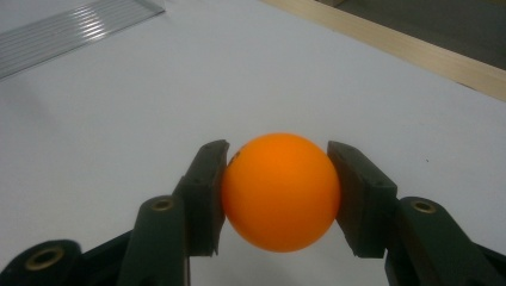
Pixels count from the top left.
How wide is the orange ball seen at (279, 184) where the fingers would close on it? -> 36 mm
